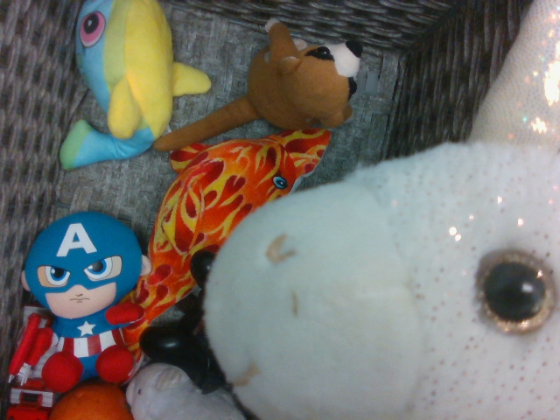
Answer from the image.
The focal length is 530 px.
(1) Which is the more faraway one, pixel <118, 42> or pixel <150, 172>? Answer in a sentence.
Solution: Looking at pixel <118, 42> and pixel <150, 172>, the one further back is pixel <150, 172>.
